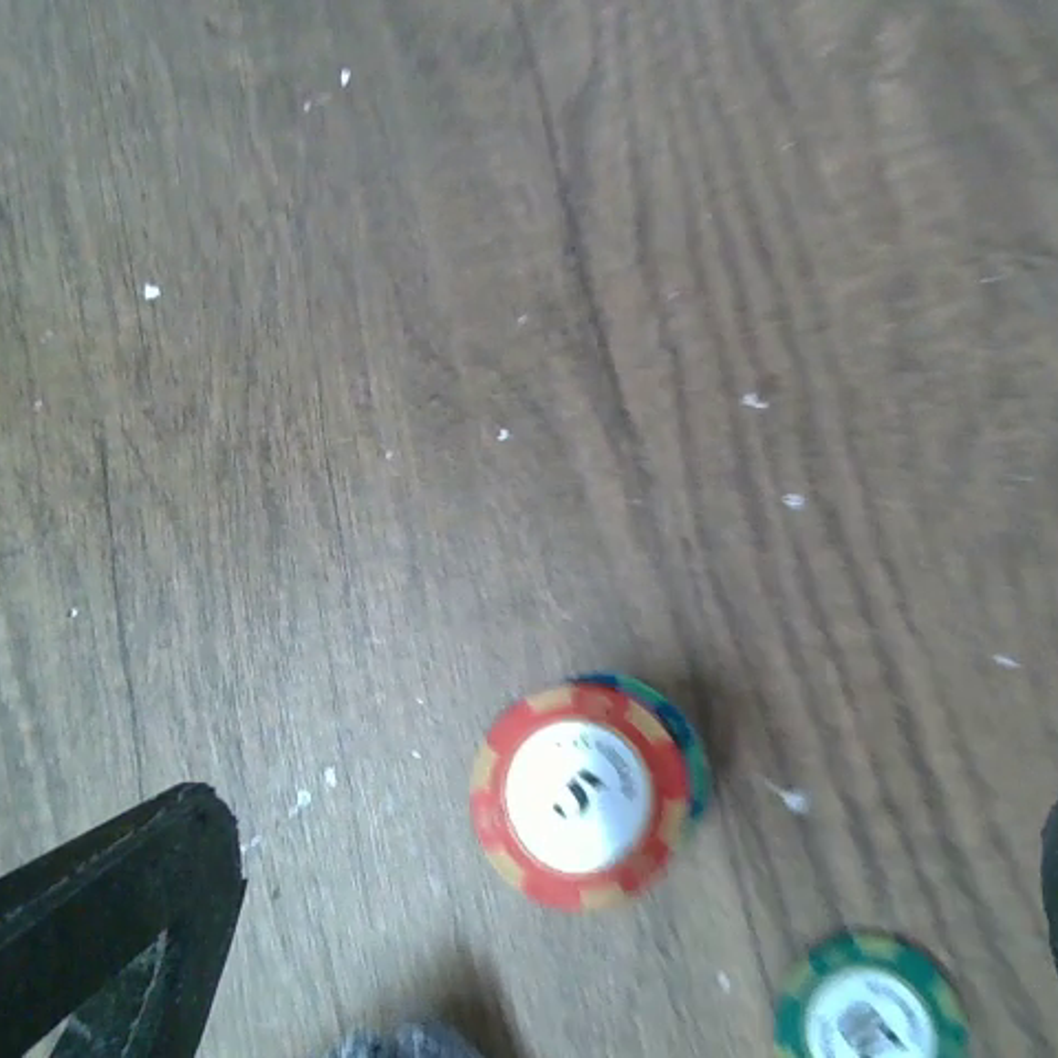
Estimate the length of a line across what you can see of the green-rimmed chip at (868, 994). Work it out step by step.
Real size ≈ 3.7 cm
Edges: (781, 994), (955, 994)
Apparent size = 955 - 781 = 174 px
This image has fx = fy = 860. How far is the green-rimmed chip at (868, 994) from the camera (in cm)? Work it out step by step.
Depth = focal length · real size / apparent size = 860 · 3.7 / 174 = 18.3 cm
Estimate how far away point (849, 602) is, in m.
0.20
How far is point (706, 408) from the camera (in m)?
0.21
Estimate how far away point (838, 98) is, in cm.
22.0
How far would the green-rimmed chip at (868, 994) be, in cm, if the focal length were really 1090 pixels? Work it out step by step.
Depth = focal length · real size / apparent size = 1090 · 3.7 / 174 = 23.2 cm
